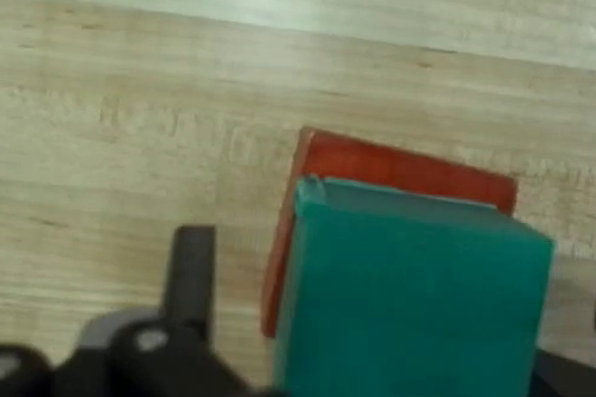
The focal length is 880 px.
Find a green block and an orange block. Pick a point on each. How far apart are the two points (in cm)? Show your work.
Green block: at (415, 323), depth ~ 16.4 cm
Orange block: at (403, 166), depth ~ 20.1 cm
Gap across the image ~ 3.0 cm
Depth gap = 20.1 - 16.4 = 3.7 cm
Total distance = sqrt(gap across the image**2 + depth gap**2) = sqrt(3.0**2 + 3.7**2) = 4.8 cm
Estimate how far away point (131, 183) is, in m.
0.255
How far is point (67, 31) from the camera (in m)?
0.252
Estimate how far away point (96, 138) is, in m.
0.254
